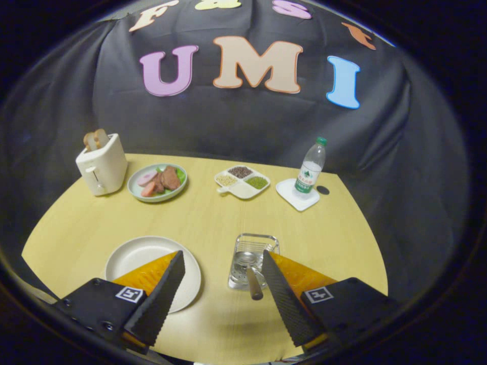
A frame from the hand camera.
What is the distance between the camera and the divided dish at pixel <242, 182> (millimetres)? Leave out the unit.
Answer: 545
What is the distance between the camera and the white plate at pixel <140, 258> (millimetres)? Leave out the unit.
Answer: 303
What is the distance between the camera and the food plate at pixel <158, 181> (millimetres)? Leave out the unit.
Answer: 506
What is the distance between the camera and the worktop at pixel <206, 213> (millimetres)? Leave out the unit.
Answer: 449
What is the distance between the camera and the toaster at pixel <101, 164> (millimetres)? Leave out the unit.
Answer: 402
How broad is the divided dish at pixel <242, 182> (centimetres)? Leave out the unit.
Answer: 17.4
